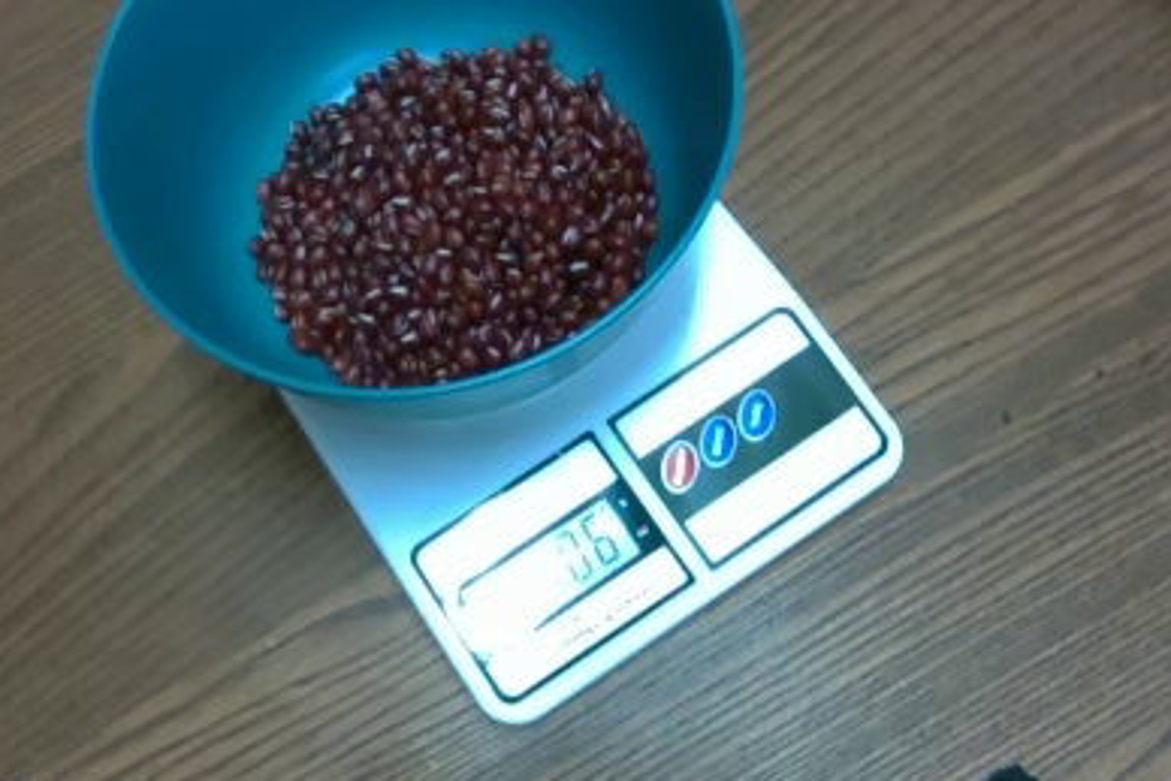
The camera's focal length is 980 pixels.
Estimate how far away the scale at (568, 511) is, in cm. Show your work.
Physical size ≈ 15.1 cm
Opposite edges: (394, 567), (804, 307)
Apparent size = √((804 − 394)² + (567 − 307)²) = 485 px
Depth = focal length × physical size / apparent size = 980 × 15.1 / 485 = 30.5 cm
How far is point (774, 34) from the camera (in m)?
0.359
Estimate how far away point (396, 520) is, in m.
0.302
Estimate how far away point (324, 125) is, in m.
0.311
